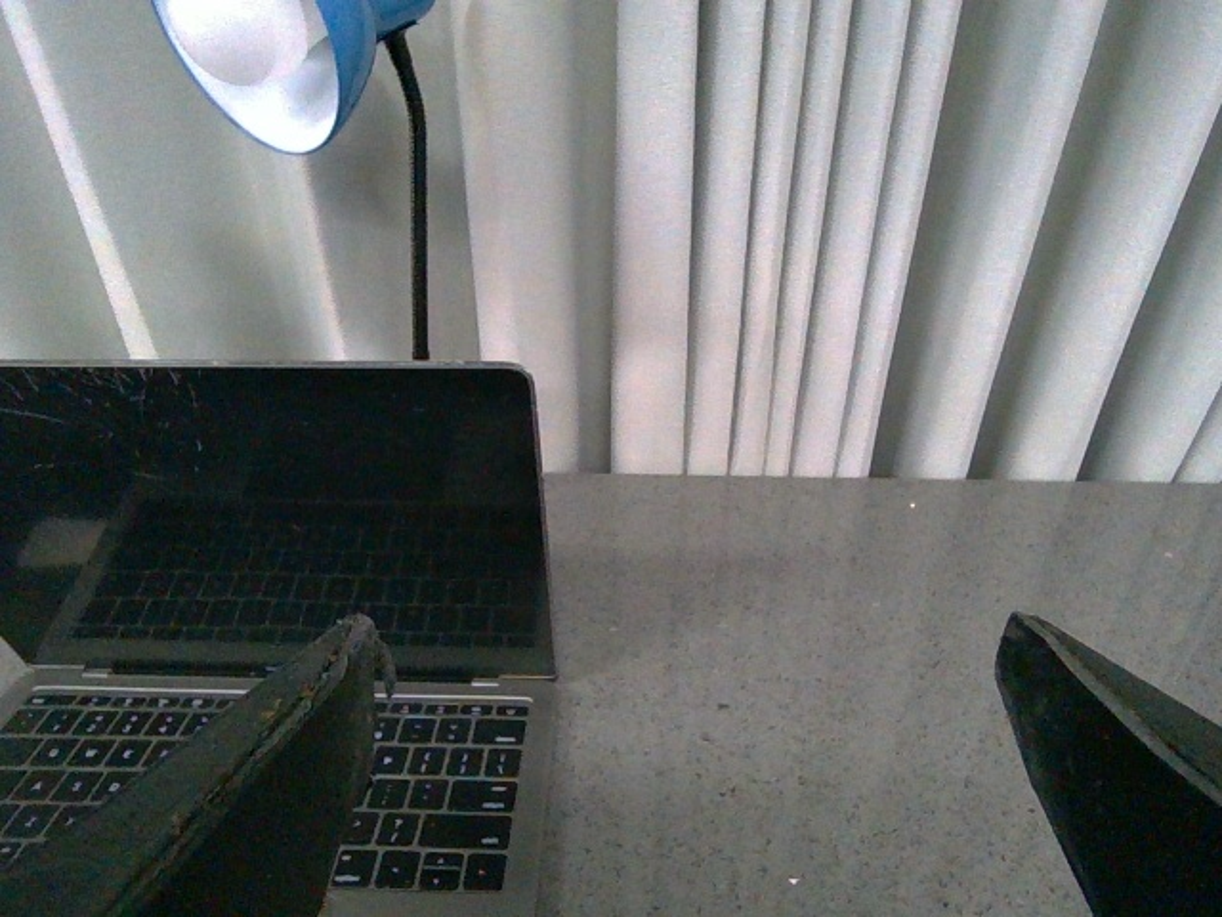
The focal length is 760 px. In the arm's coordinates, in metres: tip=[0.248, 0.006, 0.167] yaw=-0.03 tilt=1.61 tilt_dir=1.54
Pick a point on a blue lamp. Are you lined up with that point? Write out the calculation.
Blue lamp: pixel (289, 79)
Spot straight below the gripper: below the picture
Gap right in the picture ≈ -0.160 m
Gap up in the picture ≈ 0.318 m
Picture right, in the arm's axes = (cos(yaw), sin(yaw)) = (cos(-0.03), sin(-0.03)) = (1.000, -0.030)
Picture up, in the arm's axes = (-sin(yaw), cos(yaw)) = (0.030, 1.000)
Move = gap right × picture right + gap up × picture up = -0.160 × (1.000, -0.030) + 0.318 × (0.030, 1.000) = (-0.150, 0.323) m
New position = tip + move = (0.248, 0.006) + (-0.150, 0.323) = (0.098, 0.329) m
Length of the move = √((-0.150)² + 0.323²) = 0.356 m
Lined up (within 0.02 m)? 0.356 ≥ 0.02, so no
